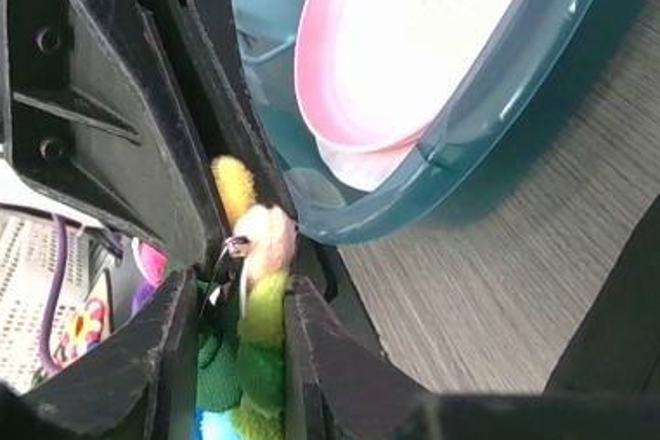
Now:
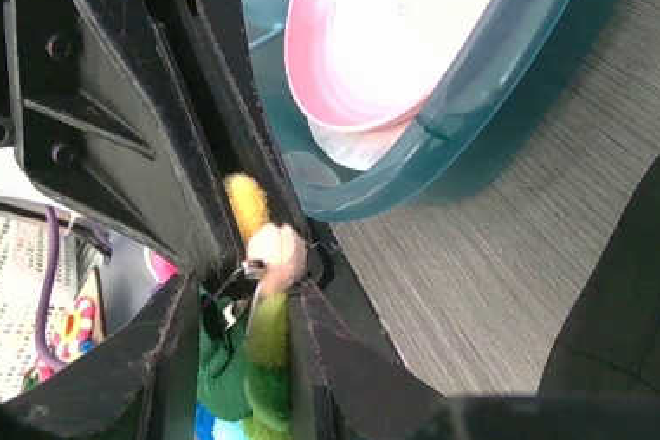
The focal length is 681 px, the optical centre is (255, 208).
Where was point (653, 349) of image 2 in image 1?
[649, 389]
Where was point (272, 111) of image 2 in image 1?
[281, 125]
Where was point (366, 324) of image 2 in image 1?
[366, 344]
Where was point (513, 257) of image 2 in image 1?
[514, 285]
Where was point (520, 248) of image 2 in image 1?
[521, 277]
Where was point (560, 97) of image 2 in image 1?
[567, 125]
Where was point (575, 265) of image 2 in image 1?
[575, 298]
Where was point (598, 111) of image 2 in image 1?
[604, 142]
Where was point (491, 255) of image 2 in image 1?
[492, 282]
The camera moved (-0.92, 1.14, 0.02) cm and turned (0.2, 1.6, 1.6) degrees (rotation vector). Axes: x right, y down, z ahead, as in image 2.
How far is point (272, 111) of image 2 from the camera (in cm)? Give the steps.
In image 1: (281, 125)
Lens distortion: small
Without the rotation = (281, 125) rotated by (-0.2, -1.6, -1.6) degrees = (260, 127)
Disparity in y = 127 - 111 = 16 px
Pixels from centre = 127 - 208 = -81 px
Depth = (focal length * move down - pixels from centre * move ahead) / disparity = (681 * 1.14 - (-81) * 0.02) / 16 = (776.34 - (-1.62)) / 16 = 777.96 / 16 = 48.6 cm
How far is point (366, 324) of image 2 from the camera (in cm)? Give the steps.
In image 1: (366, 344)
Lens distortion: small
Without the rotation = (366, 344) rotated by (-0.2, -1.6, -1.6) degrees = (350, 343)
Disparity in y = 343 - 324 = 19 px
Pixels from centre = 343 - 208 = 135 px
Depth = (focal length * move down - pixels from centre * move ahead) / disparity = (681 * 1.14 - 135 * 0.02) / 19 = (776.34 - 2.7) / 19 = 773.64 / 19 = 40.7 cm
